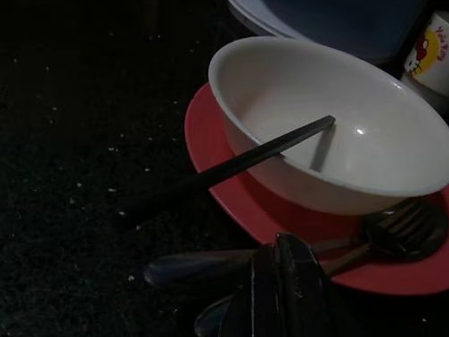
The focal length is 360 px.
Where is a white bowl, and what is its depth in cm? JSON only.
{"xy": [389, 150], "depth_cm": 24.4}
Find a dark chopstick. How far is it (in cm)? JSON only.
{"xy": [150, 207], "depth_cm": 9.5}
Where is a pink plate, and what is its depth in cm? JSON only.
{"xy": [265, 214], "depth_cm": 18.6}
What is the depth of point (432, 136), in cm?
23.1
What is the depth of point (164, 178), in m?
0.20
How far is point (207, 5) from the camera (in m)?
0.42
